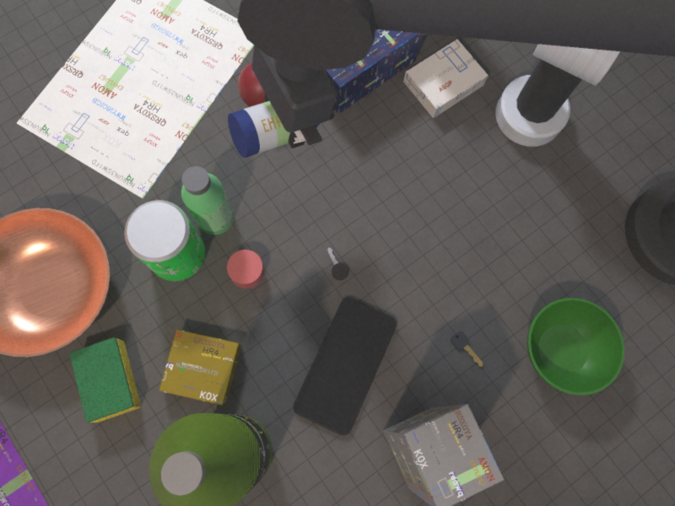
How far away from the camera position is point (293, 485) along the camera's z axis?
2.480 ft

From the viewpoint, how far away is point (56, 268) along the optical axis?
0.811 meters

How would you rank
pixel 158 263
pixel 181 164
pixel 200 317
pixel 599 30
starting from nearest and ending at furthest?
pixel 599 30
pixel 158 263
pixel 200 317
pixel 181 164

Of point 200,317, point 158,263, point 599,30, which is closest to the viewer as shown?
point 599,30

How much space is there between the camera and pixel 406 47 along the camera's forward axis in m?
0.844

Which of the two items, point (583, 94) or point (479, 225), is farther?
point (583, 94)

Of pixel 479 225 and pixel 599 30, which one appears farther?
pixel 479 225

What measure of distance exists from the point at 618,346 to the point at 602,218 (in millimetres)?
182

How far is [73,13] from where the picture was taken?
0.912 metres

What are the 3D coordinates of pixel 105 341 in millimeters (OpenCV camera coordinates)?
(-279, 107, 757)

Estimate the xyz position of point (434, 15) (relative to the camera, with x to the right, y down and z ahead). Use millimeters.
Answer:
(72, -177, 470)

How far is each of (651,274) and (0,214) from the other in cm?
86.1

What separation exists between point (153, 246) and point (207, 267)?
0.118 m

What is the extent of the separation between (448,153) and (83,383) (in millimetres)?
553

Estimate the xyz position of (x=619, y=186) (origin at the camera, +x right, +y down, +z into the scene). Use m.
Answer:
(0.388, -0.091, 0.866)

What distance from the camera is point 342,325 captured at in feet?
2.619

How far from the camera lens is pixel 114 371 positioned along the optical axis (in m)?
0.748

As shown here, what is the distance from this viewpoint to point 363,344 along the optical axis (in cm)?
79.3

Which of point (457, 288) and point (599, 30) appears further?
point (457, 288)

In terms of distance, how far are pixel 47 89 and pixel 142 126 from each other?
14.6cm

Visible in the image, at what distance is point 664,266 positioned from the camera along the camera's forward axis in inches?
31.58

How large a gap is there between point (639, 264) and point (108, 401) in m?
0.693

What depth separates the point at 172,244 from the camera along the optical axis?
0.714 meters
